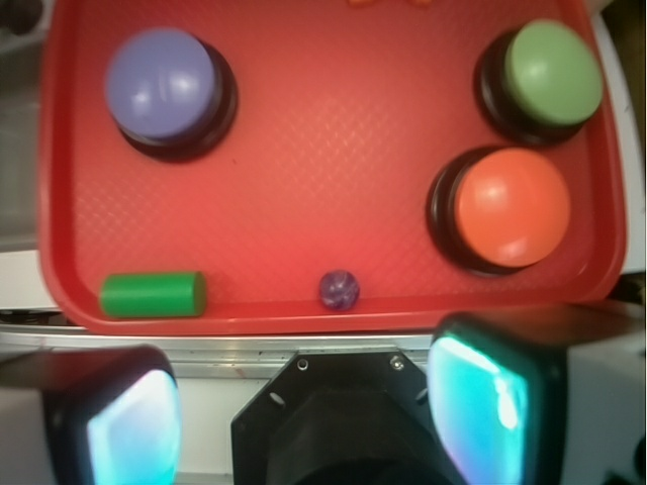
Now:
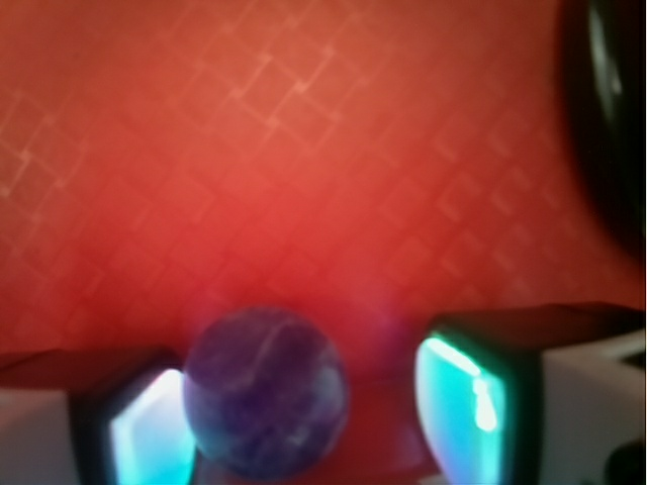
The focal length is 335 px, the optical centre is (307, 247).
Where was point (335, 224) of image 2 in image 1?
[368, 248]
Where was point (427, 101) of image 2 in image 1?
[398, 214]
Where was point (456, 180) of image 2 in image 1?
[406, 238]
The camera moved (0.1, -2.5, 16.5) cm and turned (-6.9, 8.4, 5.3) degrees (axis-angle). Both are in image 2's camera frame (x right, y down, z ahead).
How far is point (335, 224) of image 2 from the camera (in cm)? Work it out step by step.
In image 1: (368, 248)
Lens distortion: small
Corrected for the turn = (368, 248) rotated by (6.9, -8.4, -5.3) degrees = (316, 204)
Shift in y = 204 − 224 = -20 px
Pixels from centre = 204 − 247 = -43 px
Depth = (focal length × move down − pixels from centre × move ahead) ÷ shift = (335 × (-2.5) − (-43) × 16.5) ÷ (-20) = (-837.5 − (-709.5)) ÷ (-20) = -128 ÷ (-20) = 6.4 cm
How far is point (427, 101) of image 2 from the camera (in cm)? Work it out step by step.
In image 1: (398, 214)
Lens distortion: small
Corrected for the turn = (398, 214) rotated by (6.9, -8.4, -5.3) degrees = (343, 168)
Shift in x = 343 − 427 = -84 px
Pixels from centre = 343 − 307 = 36 px
Depth = (focal length × move right − pixels from centre × move ahead) ÷ shift = (335 × 0.1 − 36 × 16.5) ÷ (-84) = (33.5 − 594) ÷ (-84) = -560.5 ÷ (-84) = 6.7 cm
